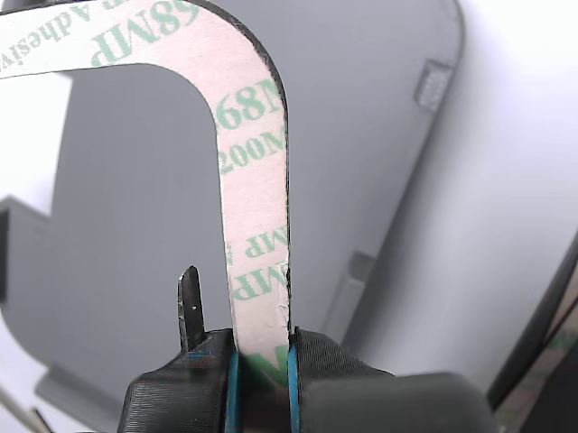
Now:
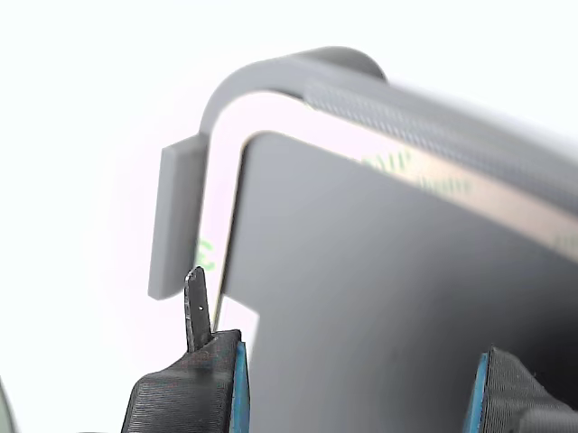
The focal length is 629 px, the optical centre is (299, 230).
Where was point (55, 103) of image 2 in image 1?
out of view
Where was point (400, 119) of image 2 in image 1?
out of view
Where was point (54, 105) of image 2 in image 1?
out of view
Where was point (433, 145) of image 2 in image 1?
out of view
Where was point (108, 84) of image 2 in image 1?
out of view
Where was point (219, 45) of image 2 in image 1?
out of view
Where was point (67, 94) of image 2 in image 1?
out of view
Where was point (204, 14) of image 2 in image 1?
out of view
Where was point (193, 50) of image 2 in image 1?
out of view
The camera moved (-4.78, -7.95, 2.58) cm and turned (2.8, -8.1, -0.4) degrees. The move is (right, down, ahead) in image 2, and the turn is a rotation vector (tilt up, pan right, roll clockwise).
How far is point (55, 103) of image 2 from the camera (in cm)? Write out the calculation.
Same point in image 1: out of view, so can't triangulate
Depth by eye: about 29.5 cm
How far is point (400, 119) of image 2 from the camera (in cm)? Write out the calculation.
Same point in image 1: out of view, so can't triangulate
Depth by eye: about 16.7 cm
